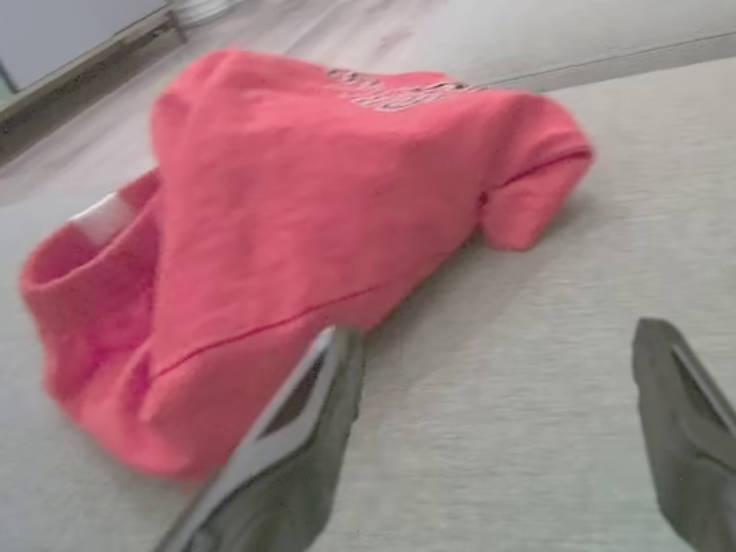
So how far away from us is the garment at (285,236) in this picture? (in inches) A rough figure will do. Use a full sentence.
The camera is separated from the garment at (285,236) by 8 in.
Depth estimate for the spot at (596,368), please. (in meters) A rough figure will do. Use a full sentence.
Relative to the camera, the spot at (596,368) sits at a depth of 0.18 m.
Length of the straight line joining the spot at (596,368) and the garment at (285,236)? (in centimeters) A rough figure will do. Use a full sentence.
The actual distance between the spot at (596,368) and the garment at (285,236) is close to 10 cm.
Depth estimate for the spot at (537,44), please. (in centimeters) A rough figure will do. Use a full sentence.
Seen from the camera, the spot at (537,44) lies at a depth of 54 cm.
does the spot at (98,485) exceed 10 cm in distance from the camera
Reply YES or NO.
YES.
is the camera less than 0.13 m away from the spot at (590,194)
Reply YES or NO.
NO.
